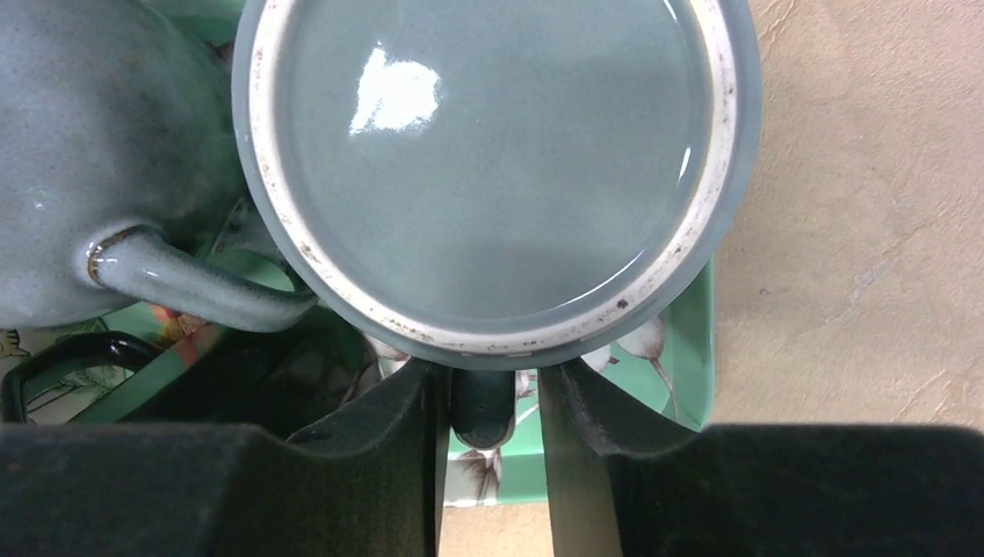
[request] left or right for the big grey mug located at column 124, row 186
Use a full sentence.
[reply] To line up with the big grey mug located at column 124, row 186, the gripper must shift left.
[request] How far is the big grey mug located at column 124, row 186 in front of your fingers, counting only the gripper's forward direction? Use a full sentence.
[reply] In the gripper's forward direction, the gap from the tips to the big grey mug located at column 124, row 186 measures 0.9 cm.
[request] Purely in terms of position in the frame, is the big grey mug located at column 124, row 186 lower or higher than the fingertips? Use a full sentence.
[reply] In the frame, the big grey mug located at column 124, row 186 appears higher than the fingertips.
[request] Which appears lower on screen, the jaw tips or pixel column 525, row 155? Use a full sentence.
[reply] In the camera image, the jaw tips appear lower than pixel column 525, row 155.
